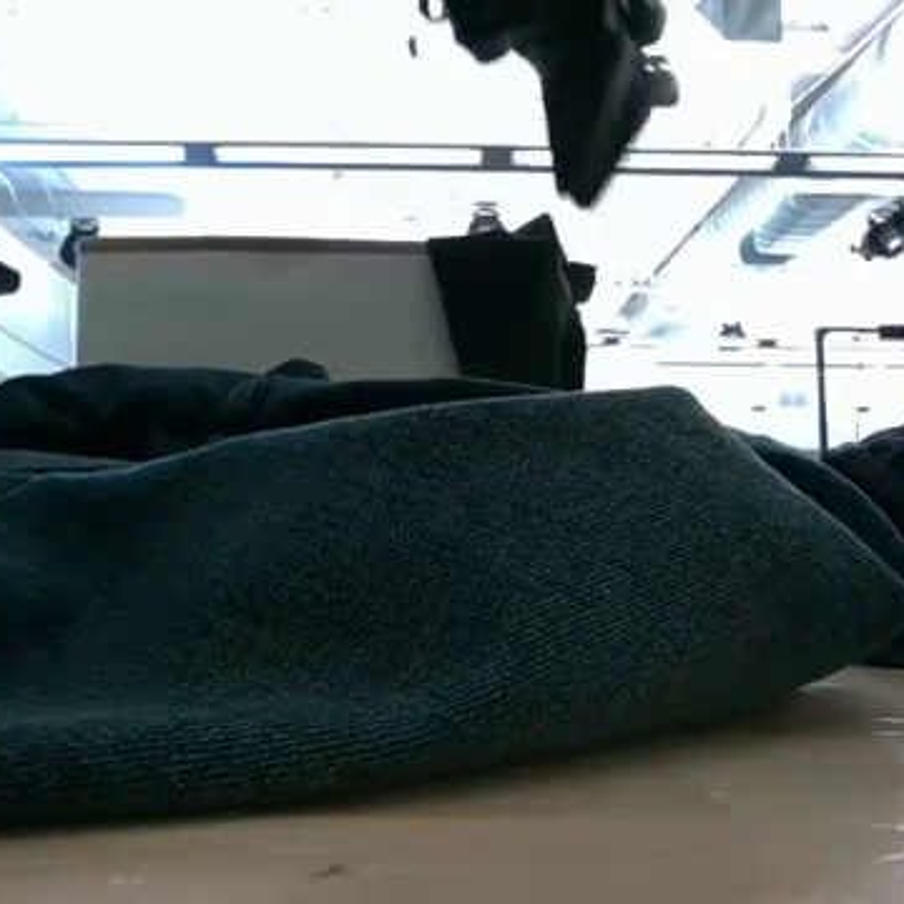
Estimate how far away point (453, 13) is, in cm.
44.1
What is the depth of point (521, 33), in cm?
39.5
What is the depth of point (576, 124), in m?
0.409
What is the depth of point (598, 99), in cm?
39.9
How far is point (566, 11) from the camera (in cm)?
38.3
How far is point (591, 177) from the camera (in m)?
0.446
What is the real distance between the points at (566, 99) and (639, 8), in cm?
7.0
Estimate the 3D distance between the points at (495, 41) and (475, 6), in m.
0.037
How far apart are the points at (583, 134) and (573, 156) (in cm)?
1.2
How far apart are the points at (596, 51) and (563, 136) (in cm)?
4.1
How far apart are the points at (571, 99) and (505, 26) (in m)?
0.080
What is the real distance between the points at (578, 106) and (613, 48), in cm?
3.0
